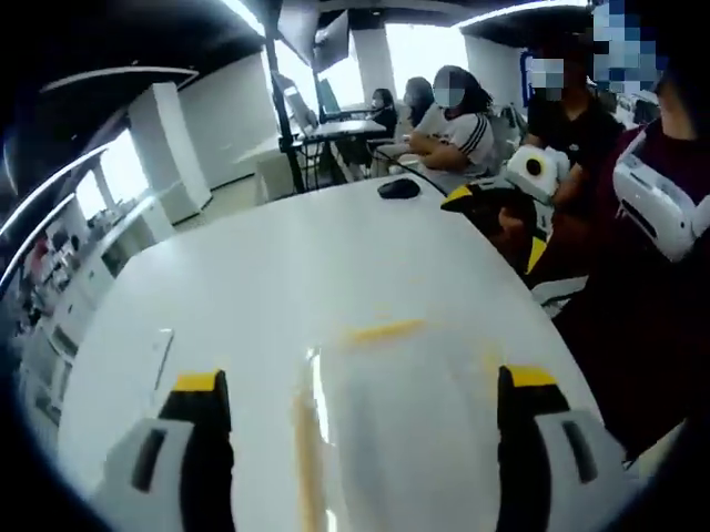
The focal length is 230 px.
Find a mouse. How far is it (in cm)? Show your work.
Location: (401, 188)
Endpoints: (378, 192), (419, 186)
Apparent size = sqrt((419 - 378)^2 + (192 - 186)^2) = 41 px
True size: about 9.8 cm
Distance from the camera = focal length * true size / apparent size = 230 * 9.8 / 41 = 55.0 cm
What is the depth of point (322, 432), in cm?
18.4
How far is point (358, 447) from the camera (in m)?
0.169
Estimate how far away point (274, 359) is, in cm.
25.8
